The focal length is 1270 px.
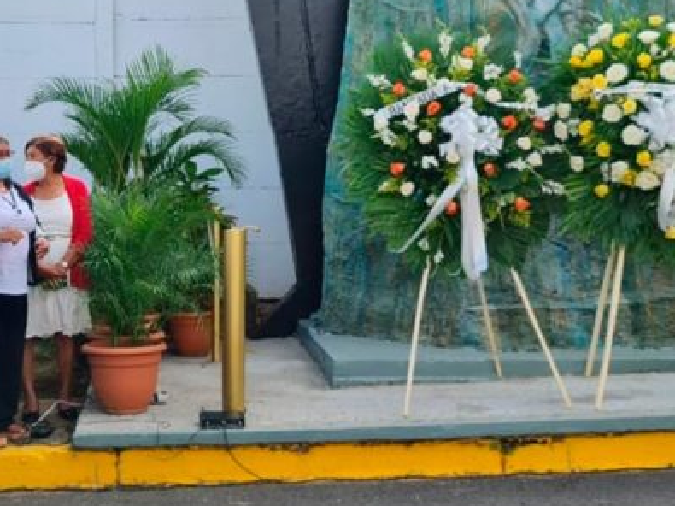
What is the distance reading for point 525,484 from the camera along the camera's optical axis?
20.8 ft

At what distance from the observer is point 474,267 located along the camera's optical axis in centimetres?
693

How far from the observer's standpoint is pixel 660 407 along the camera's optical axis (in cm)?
692

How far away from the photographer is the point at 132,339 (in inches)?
274

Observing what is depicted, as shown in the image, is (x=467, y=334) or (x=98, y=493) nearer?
(x=98, y=493)

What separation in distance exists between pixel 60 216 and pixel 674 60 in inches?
139

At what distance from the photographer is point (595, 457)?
6627 millimetres

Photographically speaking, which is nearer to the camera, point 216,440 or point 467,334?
point 216,440

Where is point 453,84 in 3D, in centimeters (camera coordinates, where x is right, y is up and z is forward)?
(64, 92, 694)

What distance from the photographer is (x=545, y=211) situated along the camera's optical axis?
735 cm

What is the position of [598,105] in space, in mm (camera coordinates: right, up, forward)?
(1425, 806, 6923)

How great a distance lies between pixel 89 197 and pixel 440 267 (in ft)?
7.05

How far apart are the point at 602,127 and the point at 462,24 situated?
1861mm

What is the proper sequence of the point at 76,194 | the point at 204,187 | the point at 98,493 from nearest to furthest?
the point at 98,493 < the point at 76,194 < the point at 204,187

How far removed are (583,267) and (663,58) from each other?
6.63 feet

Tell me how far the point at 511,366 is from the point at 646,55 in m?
2.26

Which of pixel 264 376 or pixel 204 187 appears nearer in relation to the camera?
pixel 264 376

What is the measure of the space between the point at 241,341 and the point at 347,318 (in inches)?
93.5

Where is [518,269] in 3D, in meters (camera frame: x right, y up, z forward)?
(1.10, -0.10, 7.72)

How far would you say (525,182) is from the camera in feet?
23.5

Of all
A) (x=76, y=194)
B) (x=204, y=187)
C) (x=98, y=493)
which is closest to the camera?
(x=98, y=493)

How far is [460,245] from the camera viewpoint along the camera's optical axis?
721cm

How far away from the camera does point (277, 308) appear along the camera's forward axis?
9.91 metres
